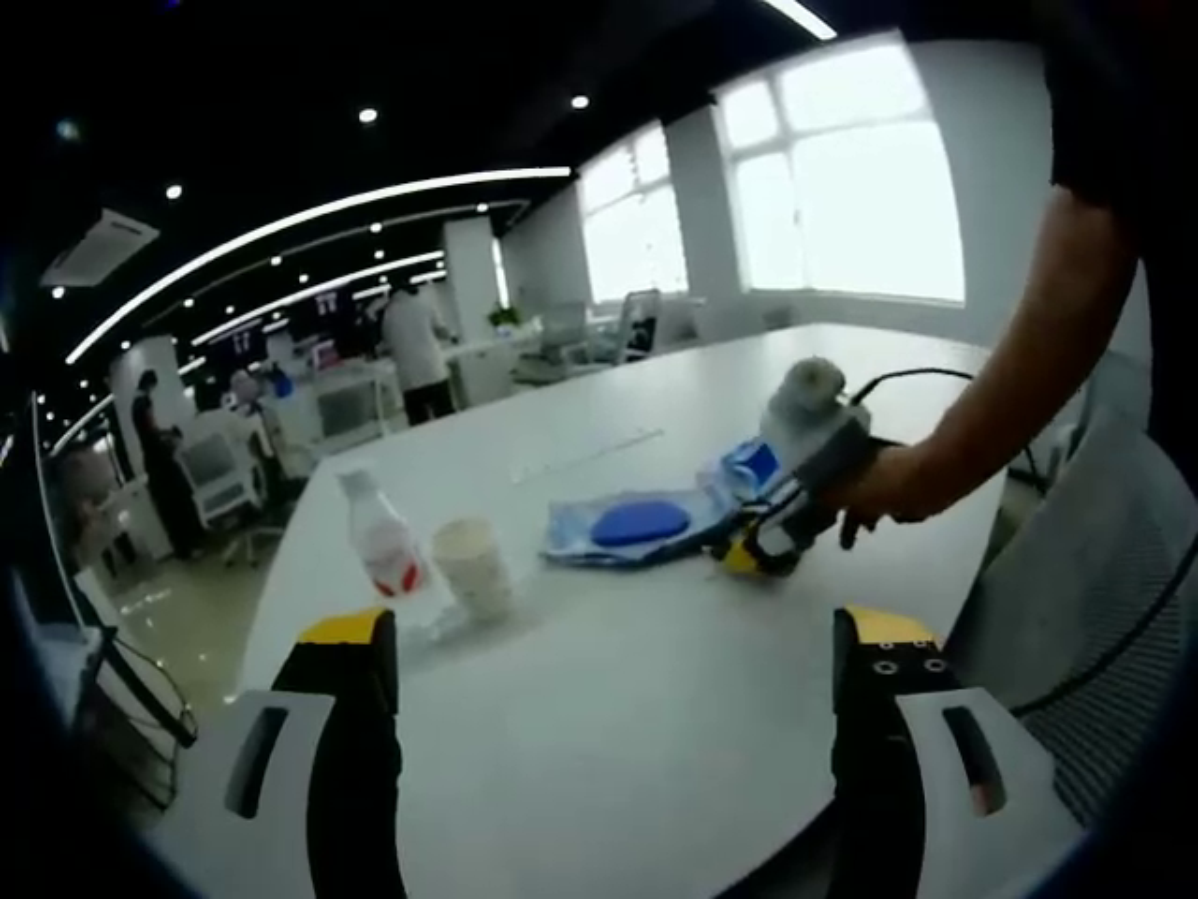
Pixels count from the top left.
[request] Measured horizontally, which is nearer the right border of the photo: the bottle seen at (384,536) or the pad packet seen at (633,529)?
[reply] the pad packet
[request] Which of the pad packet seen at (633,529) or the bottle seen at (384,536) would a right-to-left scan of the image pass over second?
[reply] the bottle
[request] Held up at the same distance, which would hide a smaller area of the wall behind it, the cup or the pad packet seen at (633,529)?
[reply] the cup
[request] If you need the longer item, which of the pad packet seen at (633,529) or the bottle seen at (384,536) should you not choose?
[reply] the bottle
